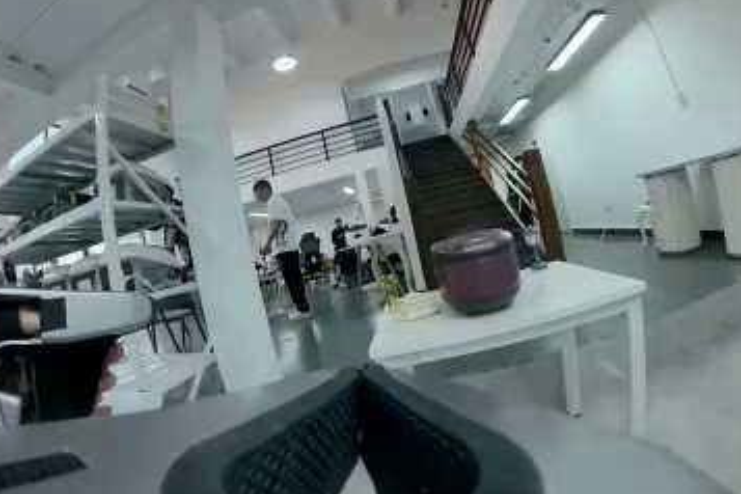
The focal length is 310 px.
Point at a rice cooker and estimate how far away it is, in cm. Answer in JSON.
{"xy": [476, 270], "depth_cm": 83.8}
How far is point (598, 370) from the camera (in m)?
1.341
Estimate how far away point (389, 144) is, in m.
3.458
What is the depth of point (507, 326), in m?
0.769
